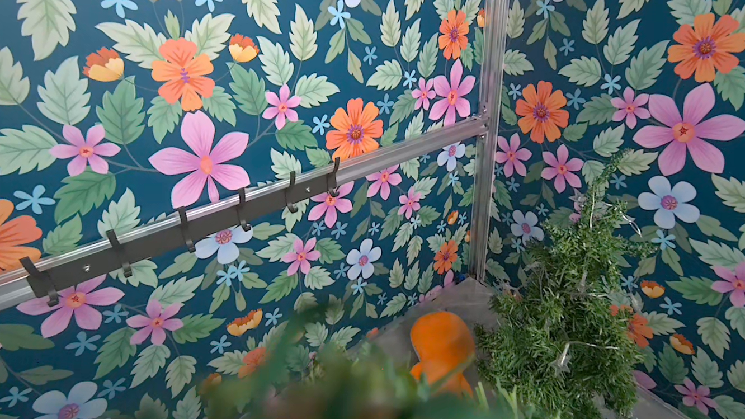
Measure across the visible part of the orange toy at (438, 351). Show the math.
True size ≈ 11.4 cm
Edges: (414, 350), (473, 354)
Size in the image = √((473 − 414)² + (354 − 350)²) = 59 px
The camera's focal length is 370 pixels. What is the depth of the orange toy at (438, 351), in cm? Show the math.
Depth = focal length × true size / size in the image = 370 × 11.4 / 59 = 71.5 cm
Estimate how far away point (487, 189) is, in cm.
93.1
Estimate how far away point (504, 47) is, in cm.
79.0
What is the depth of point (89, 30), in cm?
41.0
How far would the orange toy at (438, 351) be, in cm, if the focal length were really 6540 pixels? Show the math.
Depth = focal length × true size / size in the image = 6540 × 11.4 / 59 = 1263.7 cm
